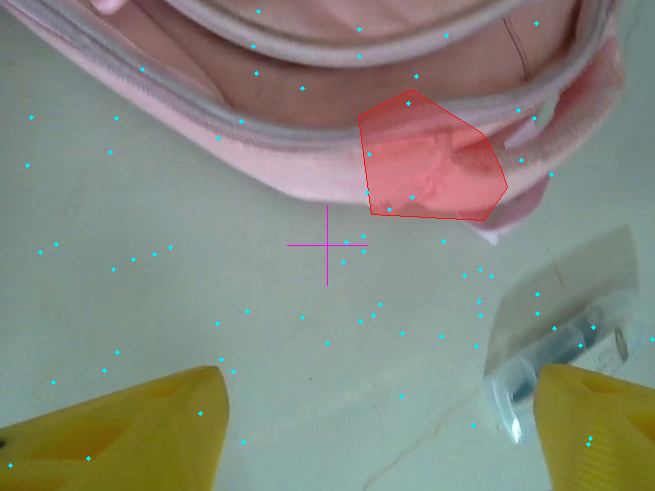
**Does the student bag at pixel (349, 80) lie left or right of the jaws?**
left

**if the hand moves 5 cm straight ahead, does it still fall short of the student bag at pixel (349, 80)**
yes

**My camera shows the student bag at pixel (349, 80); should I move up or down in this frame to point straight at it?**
up

